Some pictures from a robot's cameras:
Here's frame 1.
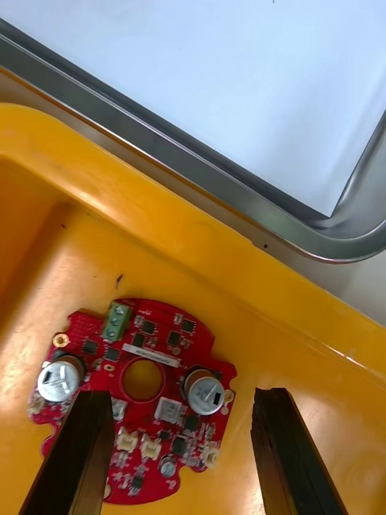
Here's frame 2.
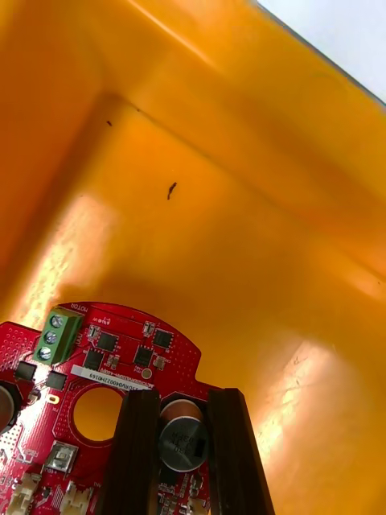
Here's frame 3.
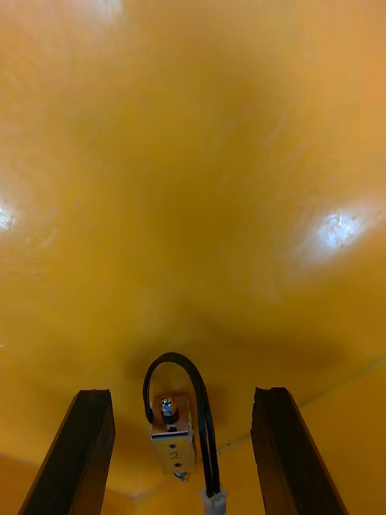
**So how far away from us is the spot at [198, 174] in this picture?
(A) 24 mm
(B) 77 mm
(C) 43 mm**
(B)

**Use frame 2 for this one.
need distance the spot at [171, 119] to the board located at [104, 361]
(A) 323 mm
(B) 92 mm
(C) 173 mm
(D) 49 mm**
(B)

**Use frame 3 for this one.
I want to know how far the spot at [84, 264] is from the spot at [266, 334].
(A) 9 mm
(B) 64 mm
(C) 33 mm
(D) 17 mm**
(B)

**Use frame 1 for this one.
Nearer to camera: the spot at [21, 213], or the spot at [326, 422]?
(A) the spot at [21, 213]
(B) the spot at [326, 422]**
(A)

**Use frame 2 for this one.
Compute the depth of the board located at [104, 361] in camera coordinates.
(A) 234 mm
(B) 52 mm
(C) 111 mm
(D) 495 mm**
(C)

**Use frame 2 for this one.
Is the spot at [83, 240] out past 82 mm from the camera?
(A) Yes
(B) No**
(A)

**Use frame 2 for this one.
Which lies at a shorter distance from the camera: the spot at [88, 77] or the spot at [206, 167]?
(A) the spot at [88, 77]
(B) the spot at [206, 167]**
(A)

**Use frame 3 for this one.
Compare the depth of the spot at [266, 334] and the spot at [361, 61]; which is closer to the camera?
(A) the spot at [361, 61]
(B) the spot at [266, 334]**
(A)

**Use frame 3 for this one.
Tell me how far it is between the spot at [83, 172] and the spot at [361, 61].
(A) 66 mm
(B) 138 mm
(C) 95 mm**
(A)

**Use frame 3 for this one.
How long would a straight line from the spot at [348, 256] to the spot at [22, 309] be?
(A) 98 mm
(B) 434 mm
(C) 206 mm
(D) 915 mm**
(A)

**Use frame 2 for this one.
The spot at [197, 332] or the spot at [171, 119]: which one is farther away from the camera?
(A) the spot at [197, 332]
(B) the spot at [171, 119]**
(A)

